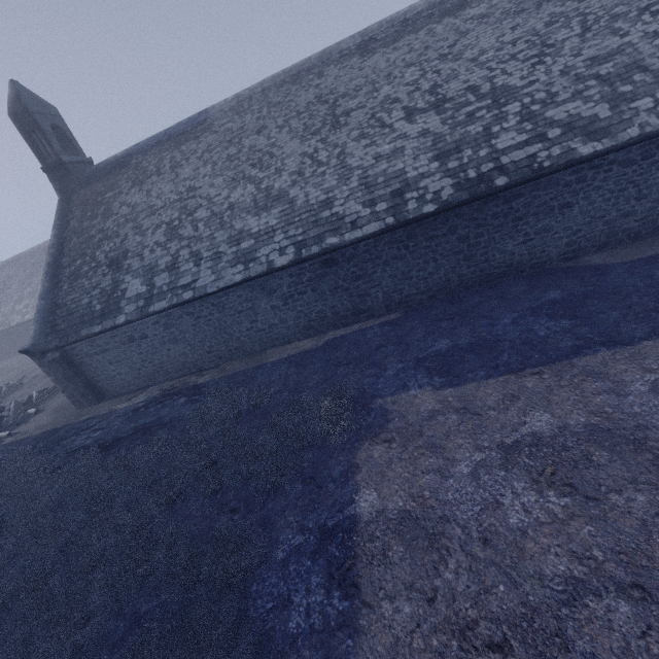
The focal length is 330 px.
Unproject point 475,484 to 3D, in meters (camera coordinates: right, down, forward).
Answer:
(2.30, 2.45, 5.20)

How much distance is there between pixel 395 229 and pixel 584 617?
29.2 feet

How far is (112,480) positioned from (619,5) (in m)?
19.8

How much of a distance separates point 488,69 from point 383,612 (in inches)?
564

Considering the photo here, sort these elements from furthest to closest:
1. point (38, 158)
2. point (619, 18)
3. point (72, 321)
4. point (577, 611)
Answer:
point (38, 158) > point (72, 321) > point (619, 18) > point (577, 611)

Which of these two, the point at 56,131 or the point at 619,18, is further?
the point at 56,131

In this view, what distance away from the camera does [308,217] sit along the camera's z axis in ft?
36.1

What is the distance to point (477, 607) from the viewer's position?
3918mm

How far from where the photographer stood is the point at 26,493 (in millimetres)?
9070

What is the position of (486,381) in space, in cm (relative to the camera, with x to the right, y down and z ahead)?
(335, 111, 703)

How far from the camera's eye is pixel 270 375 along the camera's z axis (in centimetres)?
1076

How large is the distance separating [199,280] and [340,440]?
310 inches

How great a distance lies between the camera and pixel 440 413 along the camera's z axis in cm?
673

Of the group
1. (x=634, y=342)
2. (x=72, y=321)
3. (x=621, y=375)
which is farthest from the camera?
(x=72, y=321)

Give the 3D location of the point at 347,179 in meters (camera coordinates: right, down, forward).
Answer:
(0.60, -4.98, 10.95)

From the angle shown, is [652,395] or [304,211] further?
[304,211]

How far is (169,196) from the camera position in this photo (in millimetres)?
13586

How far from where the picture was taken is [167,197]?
13.6 metres

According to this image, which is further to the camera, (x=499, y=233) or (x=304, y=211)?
(x=304, y=211)

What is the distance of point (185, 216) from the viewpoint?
12914 millimetres

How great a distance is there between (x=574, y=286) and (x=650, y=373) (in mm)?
3773

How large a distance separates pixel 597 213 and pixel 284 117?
11.2 metres

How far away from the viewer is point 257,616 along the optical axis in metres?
4.43
